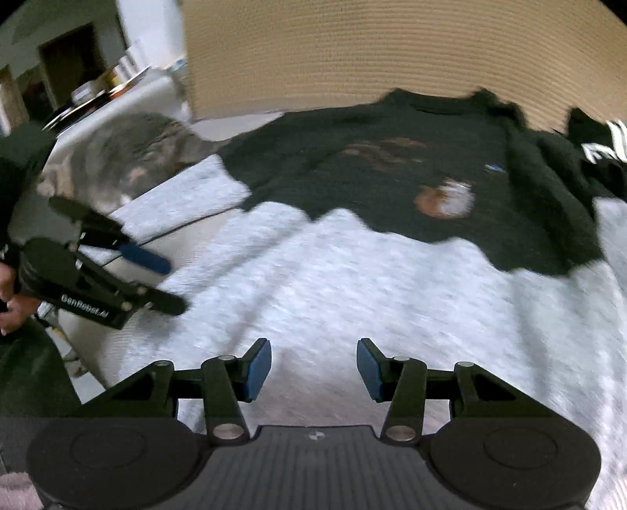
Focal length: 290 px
When the point at [347, 62] and the point at [497, 135] are compared by camera distance, the farther is the point at [347, 62].
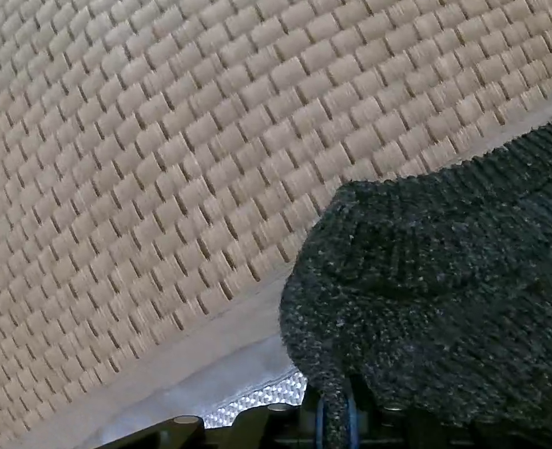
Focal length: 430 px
When the point at [301, 428] and the point at [0, 78] are compared by camera distance, the farther is the point at [0, 78].
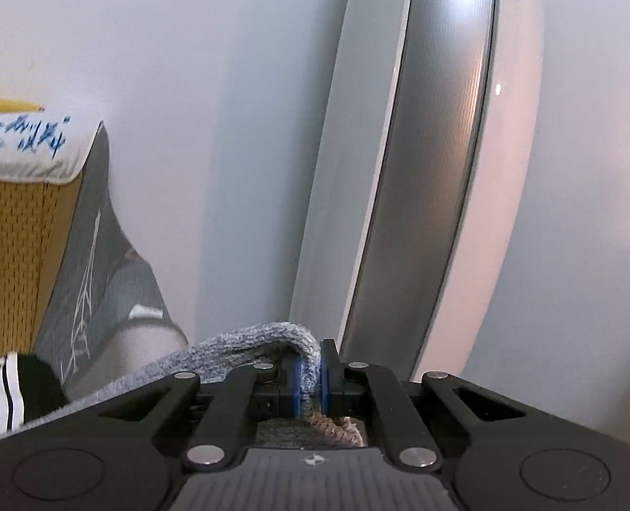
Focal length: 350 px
When the point at [563, 366] and the point at [568, 456] are compared by camera distance, the farther is the point at [563, 366].
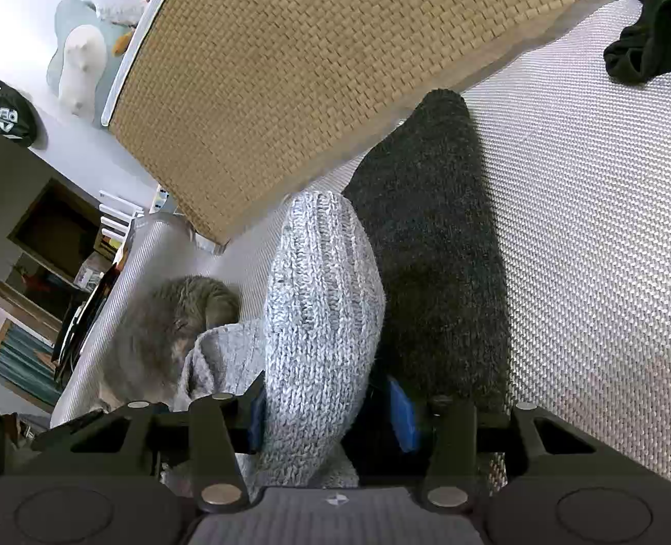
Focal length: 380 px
When the point at [622, 129] and the point at [575, 457] are compared by camera distance, the farther is the point at [622, 129].
